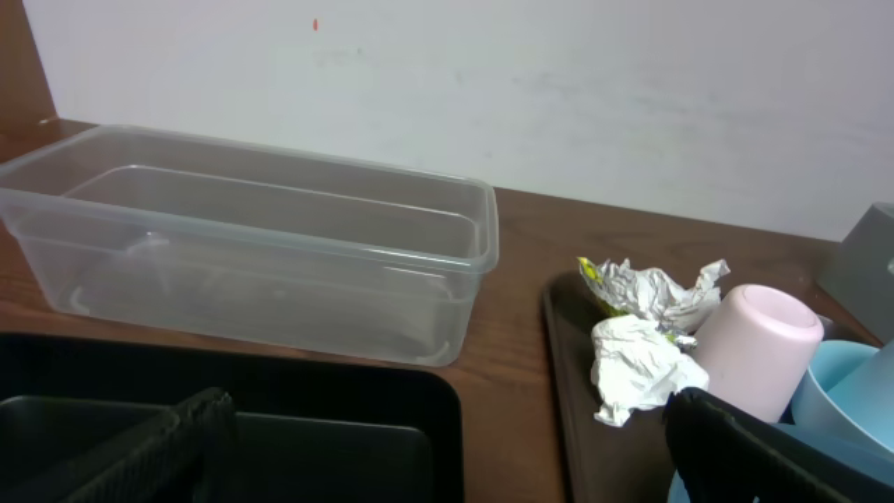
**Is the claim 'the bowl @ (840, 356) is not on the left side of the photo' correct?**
Yes.

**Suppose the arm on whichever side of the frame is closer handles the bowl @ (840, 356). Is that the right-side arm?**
Yes.

